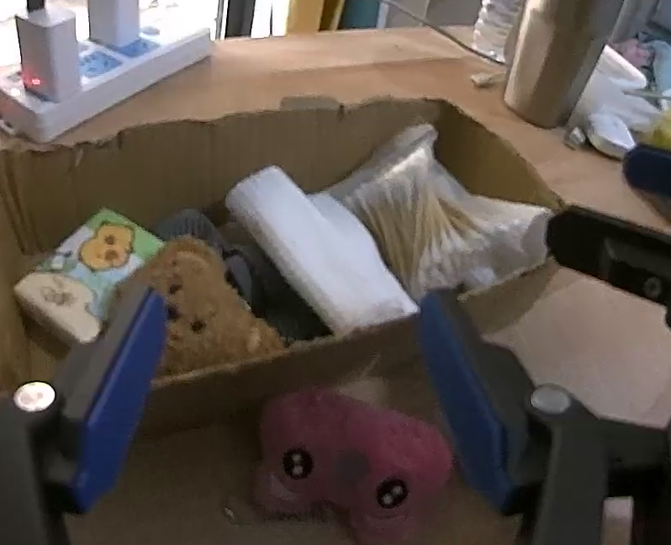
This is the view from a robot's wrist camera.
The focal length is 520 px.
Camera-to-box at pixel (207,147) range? around 0.241 meters
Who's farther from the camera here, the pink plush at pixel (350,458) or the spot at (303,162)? the spot at (303,162)
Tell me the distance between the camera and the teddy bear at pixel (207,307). around 0.190 meters
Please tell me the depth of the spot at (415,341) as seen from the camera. around 0.215 meters
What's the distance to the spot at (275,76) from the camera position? around 0.409 meters
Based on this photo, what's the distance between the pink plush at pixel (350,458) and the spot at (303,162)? around 0.161 meters
